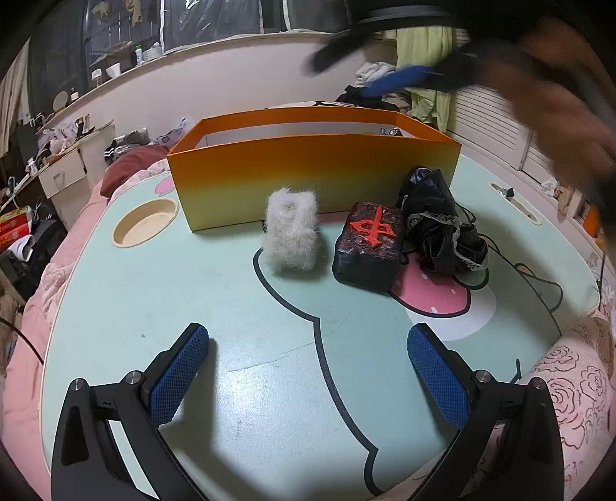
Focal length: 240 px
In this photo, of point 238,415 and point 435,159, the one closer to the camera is point 238,415.
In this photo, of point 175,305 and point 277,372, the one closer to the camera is point 277,372.
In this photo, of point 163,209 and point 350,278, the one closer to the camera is point 350,278.
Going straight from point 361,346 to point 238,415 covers 7.1 centimetres.
